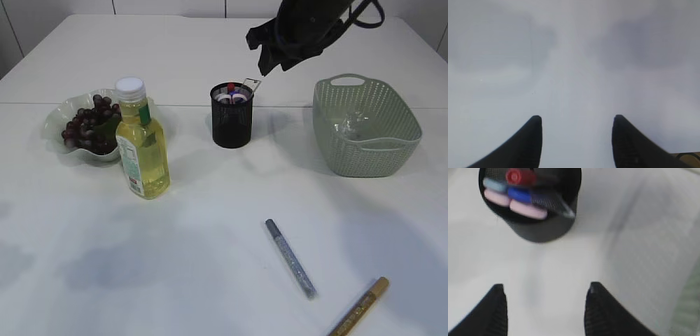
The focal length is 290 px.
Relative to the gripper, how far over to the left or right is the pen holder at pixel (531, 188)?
Left 0.008 m.

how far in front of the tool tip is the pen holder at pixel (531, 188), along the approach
0.111 m.

